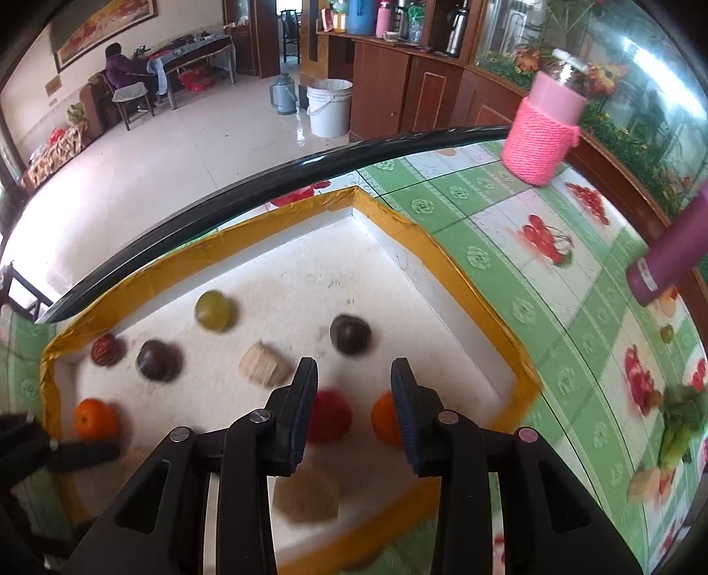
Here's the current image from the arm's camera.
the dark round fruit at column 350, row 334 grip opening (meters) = 0.024
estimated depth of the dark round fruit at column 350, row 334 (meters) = 0.151
